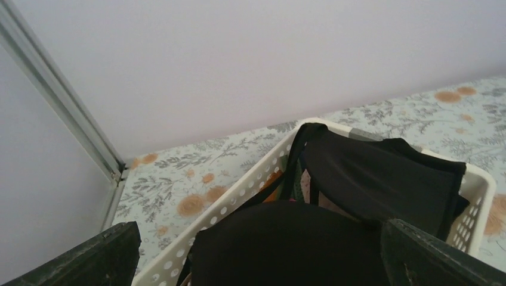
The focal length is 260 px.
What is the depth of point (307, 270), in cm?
16.1
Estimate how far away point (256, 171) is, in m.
0.31
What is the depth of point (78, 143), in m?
0.42
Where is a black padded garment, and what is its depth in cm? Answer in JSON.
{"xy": [383, 181], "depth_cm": 22.4}
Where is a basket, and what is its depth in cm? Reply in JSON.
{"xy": [160, 271], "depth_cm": 23.6}
